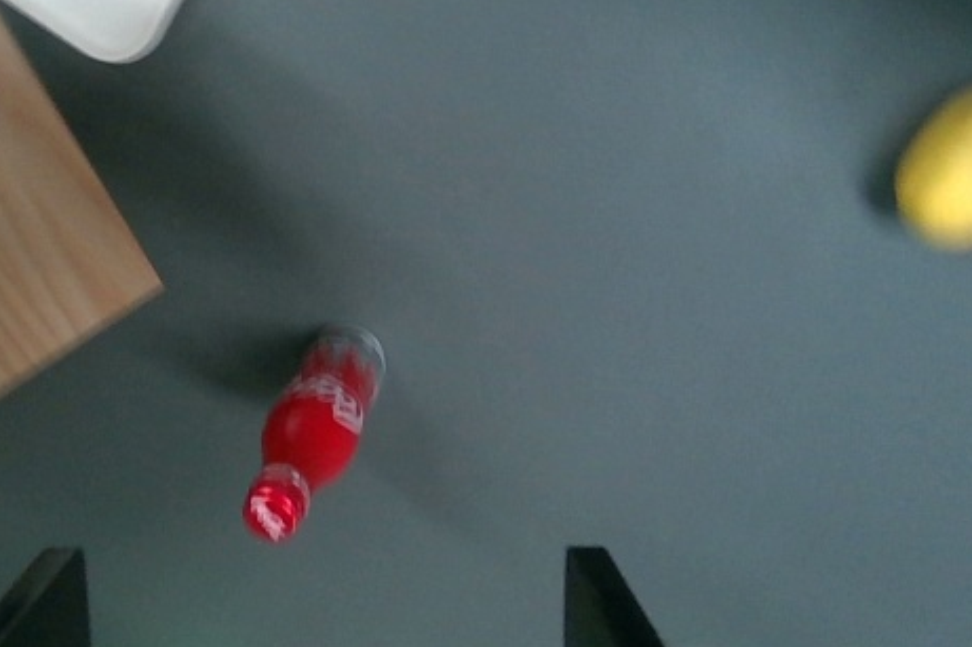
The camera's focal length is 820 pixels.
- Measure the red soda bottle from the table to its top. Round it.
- Around 8 in
